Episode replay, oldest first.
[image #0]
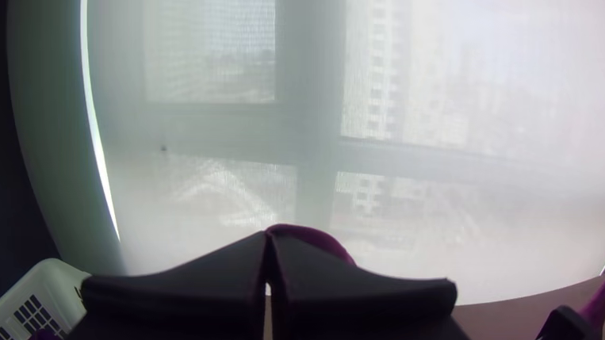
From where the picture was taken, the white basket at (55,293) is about 15 inches away.
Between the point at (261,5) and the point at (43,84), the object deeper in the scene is the point at (43,84).
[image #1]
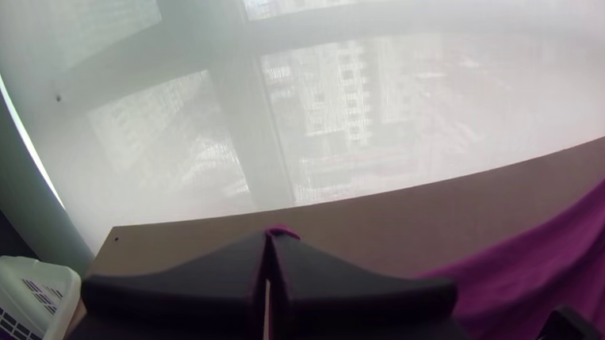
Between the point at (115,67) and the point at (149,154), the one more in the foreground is the point at (115,67).
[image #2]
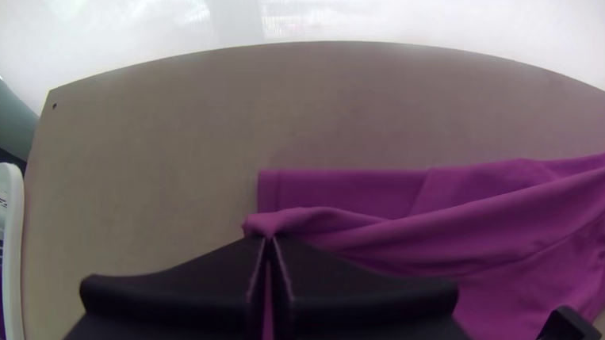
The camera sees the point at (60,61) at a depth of 13 inches.
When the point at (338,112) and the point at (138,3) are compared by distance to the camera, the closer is the point at (338,112).
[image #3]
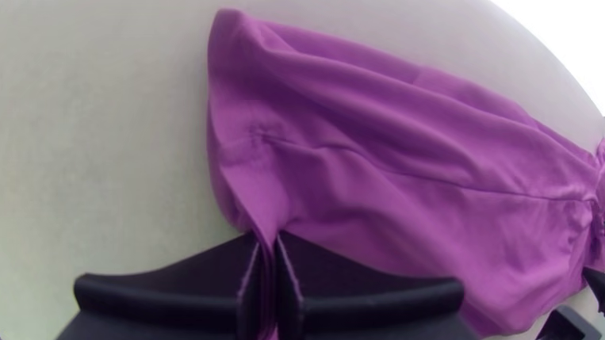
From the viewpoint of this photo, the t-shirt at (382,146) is 5 inches away.
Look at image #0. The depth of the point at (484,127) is 19 inches.
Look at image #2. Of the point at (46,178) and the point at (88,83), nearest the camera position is the point at (46,178).
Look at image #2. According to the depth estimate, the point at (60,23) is 10 inches from the camera.
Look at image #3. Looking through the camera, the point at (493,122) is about 5 inches away.
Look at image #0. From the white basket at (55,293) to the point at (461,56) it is 39 inches.
